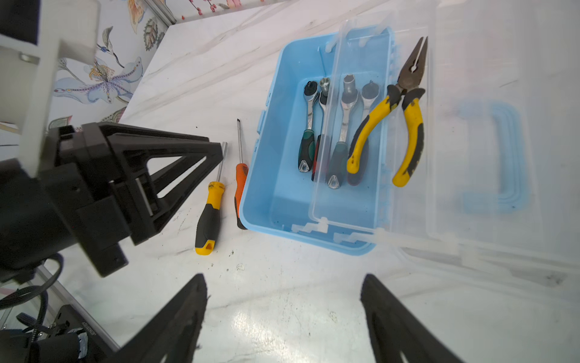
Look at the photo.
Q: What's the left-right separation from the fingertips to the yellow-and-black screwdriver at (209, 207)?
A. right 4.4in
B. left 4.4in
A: B
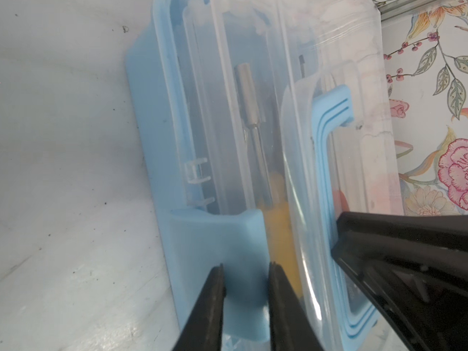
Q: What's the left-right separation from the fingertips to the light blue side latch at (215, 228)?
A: Left 0.5in.
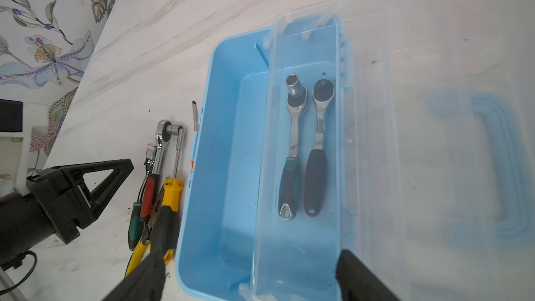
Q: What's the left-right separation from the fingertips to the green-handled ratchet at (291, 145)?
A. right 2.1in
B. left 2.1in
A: A
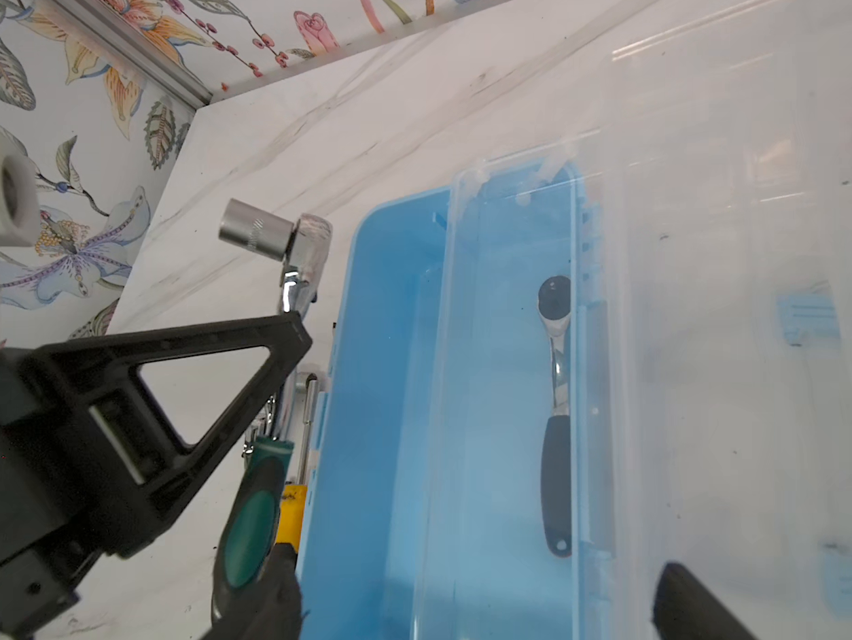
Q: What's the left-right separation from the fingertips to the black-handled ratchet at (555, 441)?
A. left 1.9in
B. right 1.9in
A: B
